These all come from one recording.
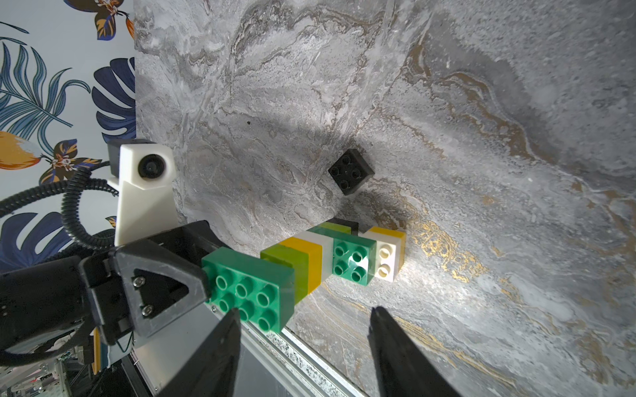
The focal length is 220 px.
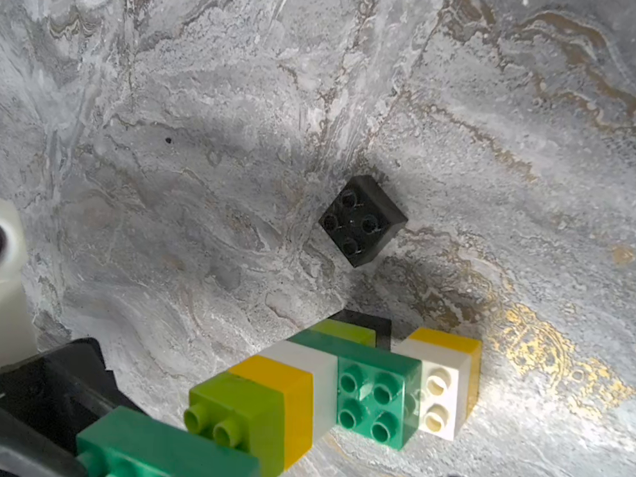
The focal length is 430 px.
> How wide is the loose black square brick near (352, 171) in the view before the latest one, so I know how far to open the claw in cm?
~3.5 centimetres
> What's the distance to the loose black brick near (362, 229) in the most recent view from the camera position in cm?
~21.4 centimetres
